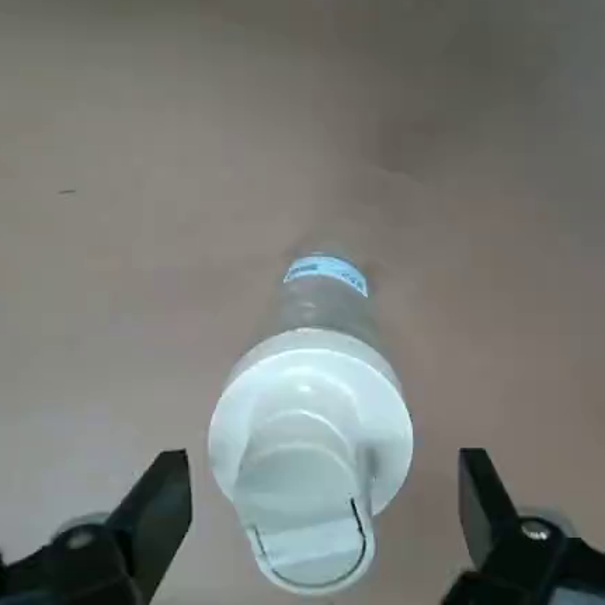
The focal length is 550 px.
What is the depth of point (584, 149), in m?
0.360
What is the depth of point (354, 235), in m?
0.366
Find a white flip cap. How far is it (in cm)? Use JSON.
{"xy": [312, 448], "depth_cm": 11.9}
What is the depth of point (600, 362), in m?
0.389
